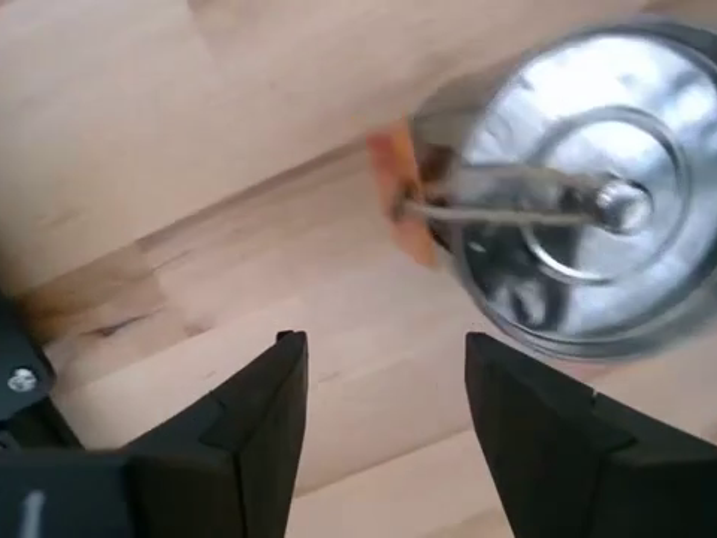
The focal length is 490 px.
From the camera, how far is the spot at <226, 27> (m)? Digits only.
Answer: 0.172
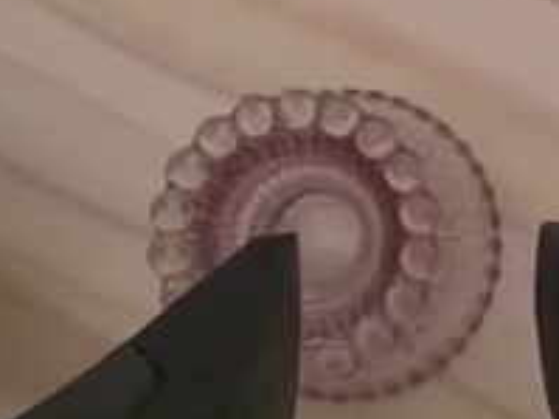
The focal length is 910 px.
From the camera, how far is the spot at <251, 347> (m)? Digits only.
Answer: 0.074
